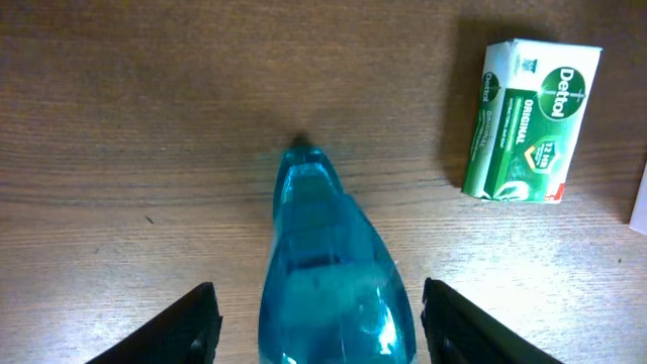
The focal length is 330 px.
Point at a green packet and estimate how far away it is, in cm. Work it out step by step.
Pixel: (538, 72)
Edge pixels: (517, 200), (545, 43)
Apparent size = sqrt((545 - 517)**2 + (200 - 43)**2) = 159 px
Actual size ~ 8.5 cm
Distance from the camera = focal length * actual size / apparent size = 330 * 8.5 / 159 = 17.6 cm
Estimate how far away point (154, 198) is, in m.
0.193
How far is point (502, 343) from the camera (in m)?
0.060
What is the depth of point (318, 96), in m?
0.189
